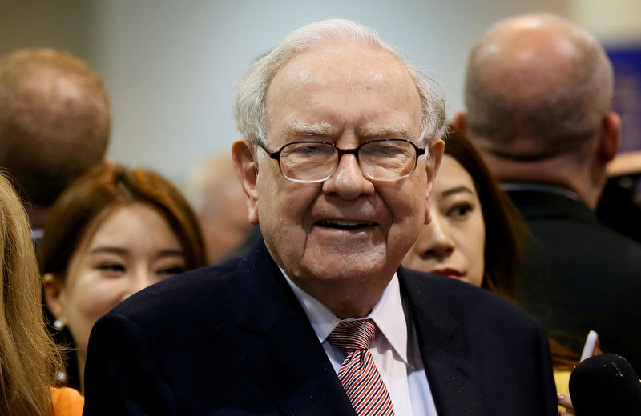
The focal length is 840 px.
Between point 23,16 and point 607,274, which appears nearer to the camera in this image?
point 607,274

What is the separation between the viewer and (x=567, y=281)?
114 inches

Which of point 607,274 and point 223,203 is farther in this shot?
point 223,203

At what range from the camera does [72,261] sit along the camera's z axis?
2576mm

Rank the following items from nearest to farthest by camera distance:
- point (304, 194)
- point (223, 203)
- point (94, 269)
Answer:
point (304, 194), point (94, 269), point (223, 203)

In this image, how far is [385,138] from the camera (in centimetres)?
179

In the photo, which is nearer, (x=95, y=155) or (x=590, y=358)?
(x=590, y=358)

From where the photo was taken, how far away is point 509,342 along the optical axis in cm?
212

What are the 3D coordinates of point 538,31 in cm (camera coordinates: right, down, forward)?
(85, -69, 327)

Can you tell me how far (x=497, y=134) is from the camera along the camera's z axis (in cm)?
321

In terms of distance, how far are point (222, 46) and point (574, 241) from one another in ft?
14.1

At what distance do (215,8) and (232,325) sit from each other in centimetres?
516

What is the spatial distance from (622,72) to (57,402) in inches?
188

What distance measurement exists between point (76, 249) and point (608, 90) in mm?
2124

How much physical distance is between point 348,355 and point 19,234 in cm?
77

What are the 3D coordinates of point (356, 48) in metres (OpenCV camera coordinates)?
(0.08, -0.35, 1.85)

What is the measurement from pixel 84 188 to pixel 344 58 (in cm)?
119

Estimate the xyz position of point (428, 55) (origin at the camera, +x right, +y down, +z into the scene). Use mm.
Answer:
(810, -1148, 6297)

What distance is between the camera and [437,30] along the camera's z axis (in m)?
6.29

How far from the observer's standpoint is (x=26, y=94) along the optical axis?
2.94 metres

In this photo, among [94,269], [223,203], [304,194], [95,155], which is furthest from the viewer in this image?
[223,203]

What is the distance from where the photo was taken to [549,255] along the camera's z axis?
298cm

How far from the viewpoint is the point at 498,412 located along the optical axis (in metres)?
1.96
